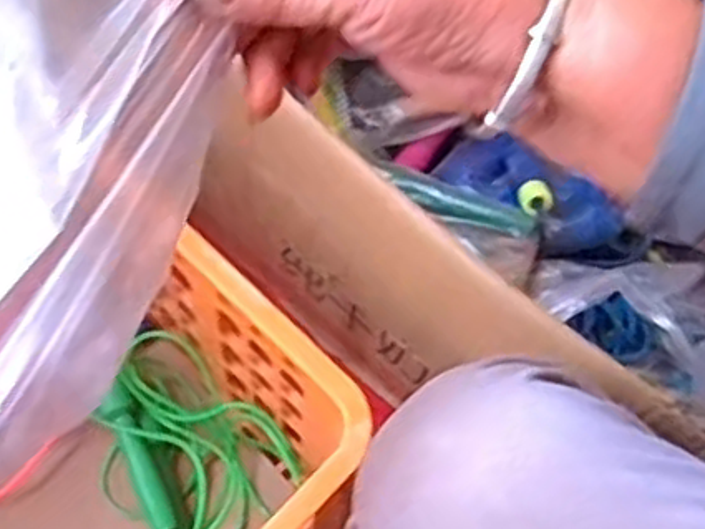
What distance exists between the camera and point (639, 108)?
30.7 cm

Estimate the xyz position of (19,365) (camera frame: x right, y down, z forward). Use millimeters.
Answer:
(-104, 32, 307)

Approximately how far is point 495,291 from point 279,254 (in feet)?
0.846

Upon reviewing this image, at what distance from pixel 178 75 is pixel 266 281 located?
0.546 meters

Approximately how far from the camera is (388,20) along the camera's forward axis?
0.294m

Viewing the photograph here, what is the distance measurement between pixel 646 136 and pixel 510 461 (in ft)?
0.426

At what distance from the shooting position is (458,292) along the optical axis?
0.577 meters

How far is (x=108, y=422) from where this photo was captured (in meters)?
0.765

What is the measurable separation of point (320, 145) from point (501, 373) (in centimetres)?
21.2

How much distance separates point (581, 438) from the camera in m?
0.381

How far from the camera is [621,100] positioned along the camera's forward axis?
0.996 feet

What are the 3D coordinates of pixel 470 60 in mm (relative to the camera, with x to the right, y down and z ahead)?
(36, -63, 306)

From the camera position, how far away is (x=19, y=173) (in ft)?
0.926

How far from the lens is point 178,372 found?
2.621 feet

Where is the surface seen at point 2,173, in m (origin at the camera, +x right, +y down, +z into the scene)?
(-0.101, -0.026, 0.282)

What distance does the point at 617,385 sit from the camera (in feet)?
1.745
